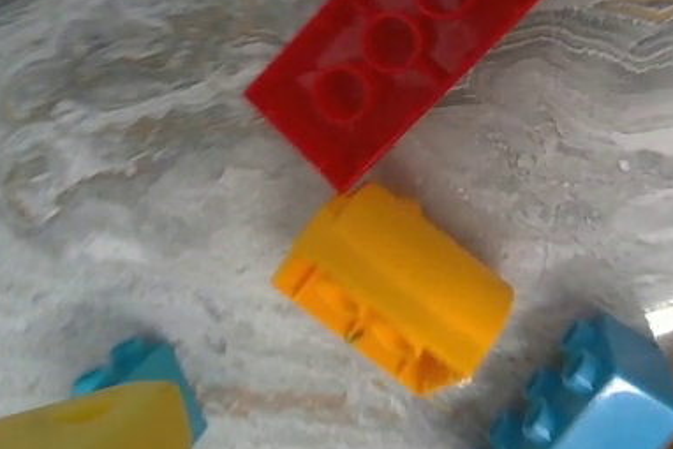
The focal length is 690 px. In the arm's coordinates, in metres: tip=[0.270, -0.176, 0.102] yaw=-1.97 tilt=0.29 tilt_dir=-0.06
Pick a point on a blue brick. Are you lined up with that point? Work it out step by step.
Blue brick: at (603, 414)
Going straight down, the gripper lands at: (481, 265)
Offset right in the image ≈ 0.028 m
Offset up in the image ≈ -0.030 m
Image right, in the arm's axes = (cos(yaw), sin(yaw)) = (cos(-1.97), sin(-1.97)) = (-0.389, -0.921)
Image up, in the arm's axes = (-sin(yaw), cos(yaw)) = (0.921, -0.389)
Move = offset right * image right + offset up * image up = 0.028 * (-0.389, -0.921) + (-0.030) * (0.921, -0.389) = (-0.039, -0.014) m
New position = tip + move = (0.270, -0.176) + (-0.039, -0.014) = (0.231, -0.190) m
Length of the move = sqrt((-0.039)^2 + (-0.014)^2) = 0.041 m
Lined up (within 0.02 m)? 0.041 >= 0.02, so no
